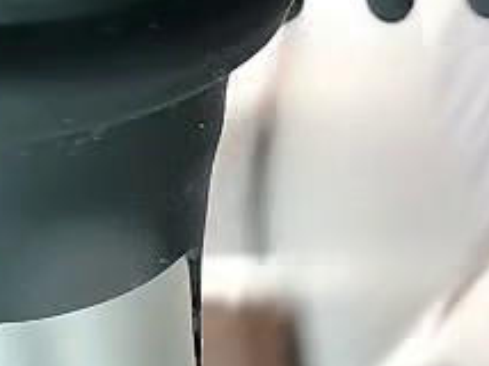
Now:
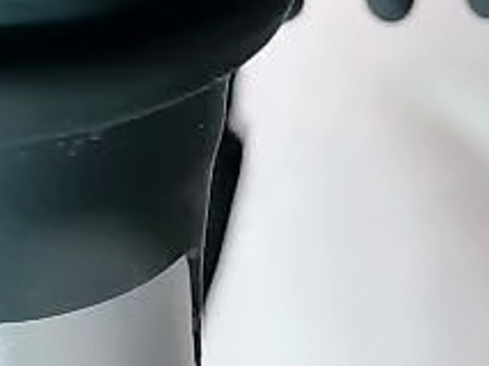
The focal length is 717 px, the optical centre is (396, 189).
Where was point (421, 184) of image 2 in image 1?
out of view
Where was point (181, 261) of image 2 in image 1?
on the gripper
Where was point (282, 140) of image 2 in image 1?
out of view
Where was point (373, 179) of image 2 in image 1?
out of view
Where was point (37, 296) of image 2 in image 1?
on the gripper
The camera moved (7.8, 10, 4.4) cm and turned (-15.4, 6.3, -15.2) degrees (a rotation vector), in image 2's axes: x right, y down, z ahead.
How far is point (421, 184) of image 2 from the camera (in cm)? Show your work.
Same point in image 1: out of view, so can't triangulate
Depth by eye ≈ 28.7 cm
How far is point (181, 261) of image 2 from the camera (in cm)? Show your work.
Same point in image 1: it moves with the camera, so can't triangulate
Depth by eye ≈ 7.0 cm
